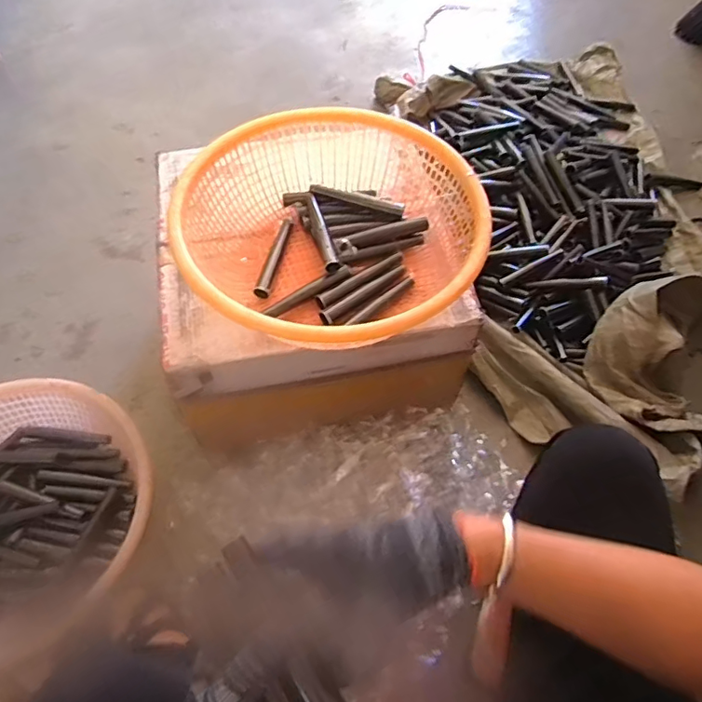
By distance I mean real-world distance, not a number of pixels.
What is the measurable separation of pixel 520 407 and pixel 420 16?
53.12 inches

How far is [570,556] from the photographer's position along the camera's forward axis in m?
0.374

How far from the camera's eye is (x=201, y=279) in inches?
24.75

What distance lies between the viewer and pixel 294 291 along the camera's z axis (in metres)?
0.750

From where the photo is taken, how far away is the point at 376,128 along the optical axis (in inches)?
31.64

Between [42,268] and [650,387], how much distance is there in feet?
4.113

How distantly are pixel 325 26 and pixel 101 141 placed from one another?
0.709 metres

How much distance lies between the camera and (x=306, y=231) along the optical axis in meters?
0.822

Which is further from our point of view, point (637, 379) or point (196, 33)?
point (196, 33)

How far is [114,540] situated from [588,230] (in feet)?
3.550

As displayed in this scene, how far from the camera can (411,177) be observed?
2.728 feet

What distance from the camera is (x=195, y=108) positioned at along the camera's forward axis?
142.8cm

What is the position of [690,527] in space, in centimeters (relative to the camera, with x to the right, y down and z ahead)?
(53.1, 27.6, 84.1)

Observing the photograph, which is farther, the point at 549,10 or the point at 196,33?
the point at 549,10

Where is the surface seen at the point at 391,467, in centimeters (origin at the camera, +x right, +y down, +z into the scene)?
(6.2, 18.0, 82.8)

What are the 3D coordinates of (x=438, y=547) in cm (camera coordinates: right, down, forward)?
(5.7, 12.8, 34.9)

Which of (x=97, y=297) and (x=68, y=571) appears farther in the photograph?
(x=97, y=297)

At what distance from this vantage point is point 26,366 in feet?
3.302

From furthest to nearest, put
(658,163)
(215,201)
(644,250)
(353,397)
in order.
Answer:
(658,163)
(644,250)
(353,397)
(215,201)

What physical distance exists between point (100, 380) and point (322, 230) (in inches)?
21.75

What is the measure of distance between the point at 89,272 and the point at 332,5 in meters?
1.189

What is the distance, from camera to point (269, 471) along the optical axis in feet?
2.847

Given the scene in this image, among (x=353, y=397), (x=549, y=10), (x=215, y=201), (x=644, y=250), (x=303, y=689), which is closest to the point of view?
(x=303, y=689)
